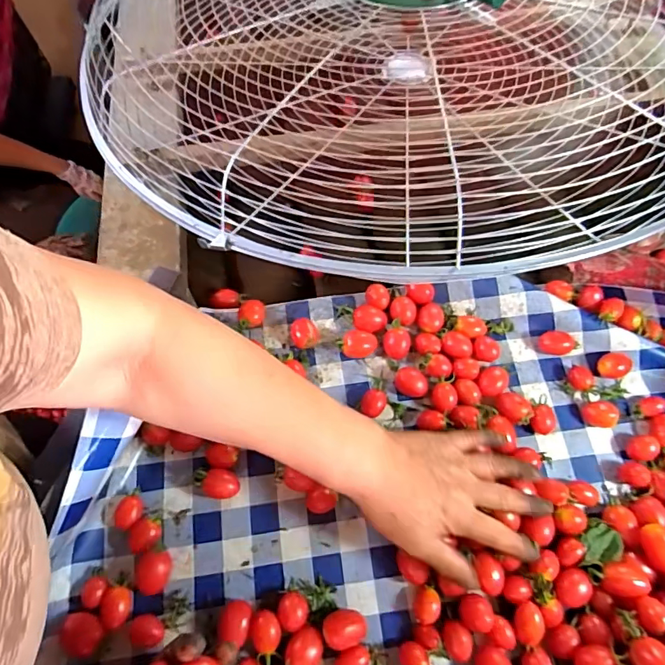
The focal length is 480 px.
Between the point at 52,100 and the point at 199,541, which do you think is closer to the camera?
the point at 199,541

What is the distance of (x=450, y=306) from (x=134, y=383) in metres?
0.331

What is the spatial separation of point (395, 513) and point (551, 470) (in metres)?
0.178

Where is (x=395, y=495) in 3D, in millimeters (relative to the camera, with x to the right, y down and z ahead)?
(46, 120, 354)

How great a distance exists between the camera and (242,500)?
0.425 meters

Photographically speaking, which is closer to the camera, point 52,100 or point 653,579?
point 653,579

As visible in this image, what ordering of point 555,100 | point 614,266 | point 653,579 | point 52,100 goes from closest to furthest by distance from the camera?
point 653,579 → point 614,266 → point 555,100 → point 52,100

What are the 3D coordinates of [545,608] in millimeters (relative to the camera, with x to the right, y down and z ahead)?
(167, 217, 379)

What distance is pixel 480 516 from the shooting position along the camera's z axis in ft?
1.250

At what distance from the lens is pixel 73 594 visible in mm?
387

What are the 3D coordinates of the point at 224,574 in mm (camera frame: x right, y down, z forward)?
(-90, 201, 400)

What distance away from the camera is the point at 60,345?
0.713ft

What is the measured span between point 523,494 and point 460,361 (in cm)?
13.1

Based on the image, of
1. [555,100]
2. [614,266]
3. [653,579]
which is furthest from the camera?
[555,100]

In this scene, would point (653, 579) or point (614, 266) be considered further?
point (614, 266)

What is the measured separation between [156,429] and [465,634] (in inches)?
11.92

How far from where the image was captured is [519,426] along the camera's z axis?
45.6 cm

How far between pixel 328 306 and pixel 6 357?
0.335 meters

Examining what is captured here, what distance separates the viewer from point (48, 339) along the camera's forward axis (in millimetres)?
211

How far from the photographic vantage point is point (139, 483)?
429 millimetres

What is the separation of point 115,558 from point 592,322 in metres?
0.486

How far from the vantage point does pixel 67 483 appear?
0.338m

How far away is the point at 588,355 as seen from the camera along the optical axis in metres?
0.489
